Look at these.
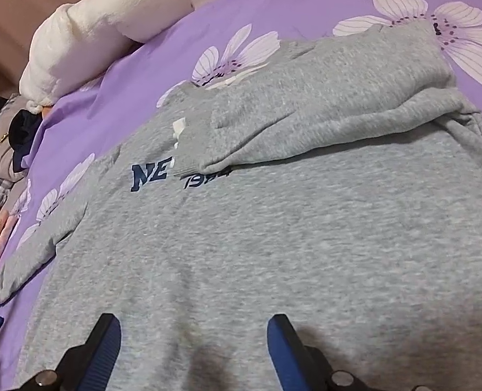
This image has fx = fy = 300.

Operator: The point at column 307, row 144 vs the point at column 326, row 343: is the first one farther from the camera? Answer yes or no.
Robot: Yes.
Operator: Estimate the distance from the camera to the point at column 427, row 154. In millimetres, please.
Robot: About 152 mm.
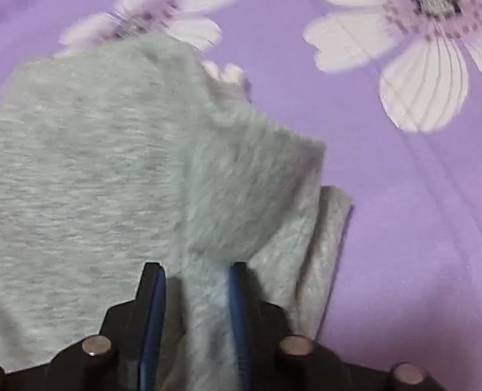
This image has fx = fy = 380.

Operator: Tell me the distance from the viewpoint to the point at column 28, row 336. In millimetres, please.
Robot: About 120 mm.
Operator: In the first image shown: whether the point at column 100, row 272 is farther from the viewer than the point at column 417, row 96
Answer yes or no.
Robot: Yes.
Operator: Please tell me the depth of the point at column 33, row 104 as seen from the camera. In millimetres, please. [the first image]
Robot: About 680 mm.
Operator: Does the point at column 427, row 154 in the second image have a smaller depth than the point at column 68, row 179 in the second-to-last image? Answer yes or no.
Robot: Yes.
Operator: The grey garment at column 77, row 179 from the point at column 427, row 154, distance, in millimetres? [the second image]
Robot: About 157 mm.
